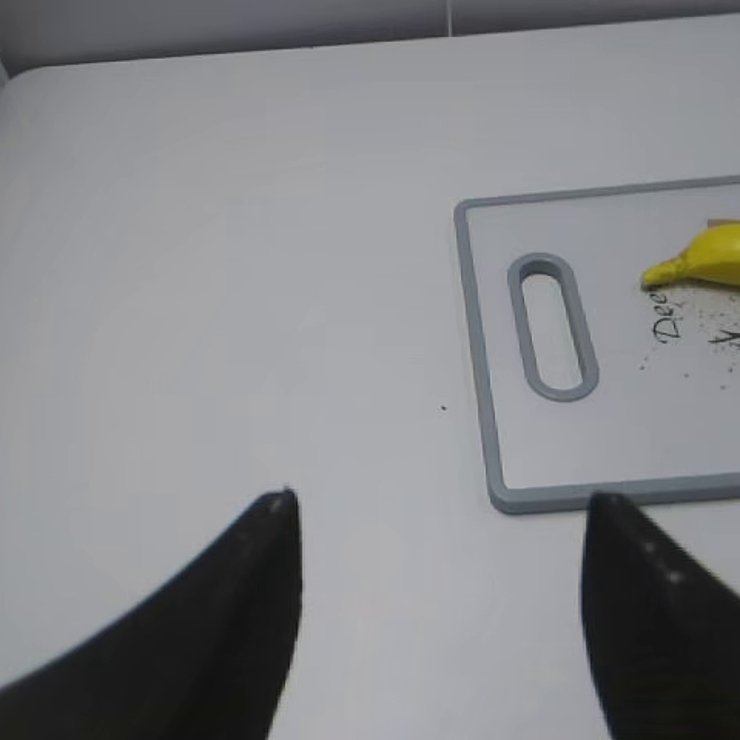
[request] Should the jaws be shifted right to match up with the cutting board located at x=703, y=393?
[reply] Yes
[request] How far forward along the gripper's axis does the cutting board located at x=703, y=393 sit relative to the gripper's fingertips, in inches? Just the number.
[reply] 10.4
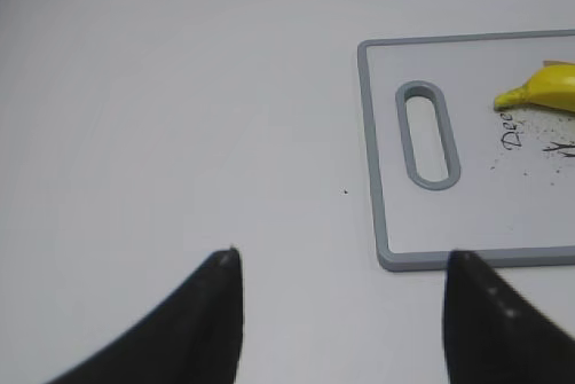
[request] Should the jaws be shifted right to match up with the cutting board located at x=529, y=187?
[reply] Yes
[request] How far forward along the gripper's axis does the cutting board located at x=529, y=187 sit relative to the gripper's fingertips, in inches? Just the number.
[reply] 10.5
